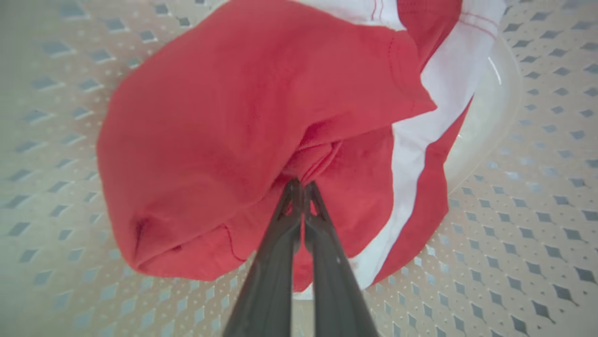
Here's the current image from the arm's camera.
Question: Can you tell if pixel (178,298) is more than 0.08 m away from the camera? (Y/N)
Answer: Y.

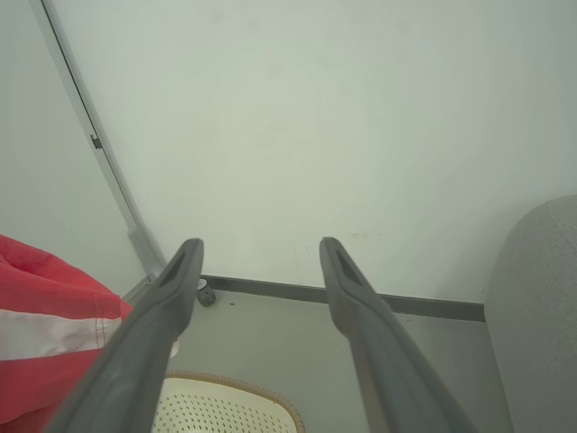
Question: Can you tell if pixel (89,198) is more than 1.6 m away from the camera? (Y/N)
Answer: N.

